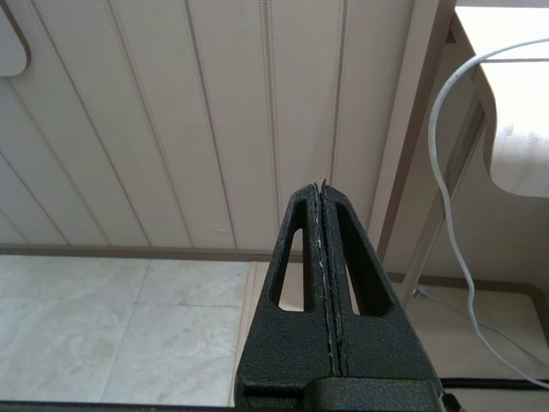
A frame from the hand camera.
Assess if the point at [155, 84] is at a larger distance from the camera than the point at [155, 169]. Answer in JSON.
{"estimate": false}
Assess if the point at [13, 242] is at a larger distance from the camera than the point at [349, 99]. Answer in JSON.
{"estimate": true}
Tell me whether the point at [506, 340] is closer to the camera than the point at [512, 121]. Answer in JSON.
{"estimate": false}
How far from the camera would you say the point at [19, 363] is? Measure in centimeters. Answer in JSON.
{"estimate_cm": 83.2}
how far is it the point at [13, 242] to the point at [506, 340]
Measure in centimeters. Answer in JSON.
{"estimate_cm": 126.8}
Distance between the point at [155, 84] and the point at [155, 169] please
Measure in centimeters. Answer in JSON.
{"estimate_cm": 19.6}
